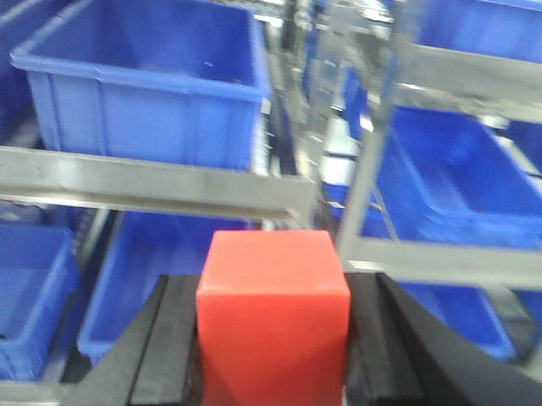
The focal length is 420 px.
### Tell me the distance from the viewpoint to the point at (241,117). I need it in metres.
Roughly 0.655 m.

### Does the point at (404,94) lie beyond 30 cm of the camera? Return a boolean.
True

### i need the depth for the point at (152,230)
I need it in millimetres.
Roughly 1198 mm.

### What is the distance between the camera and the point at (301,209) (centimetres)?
Roughly 76.5 cm.

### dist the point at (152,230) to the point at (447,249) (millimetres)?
Roughly 771 mm.

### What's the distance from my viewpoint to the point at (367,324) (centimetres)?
Roughly 9.0 cm.

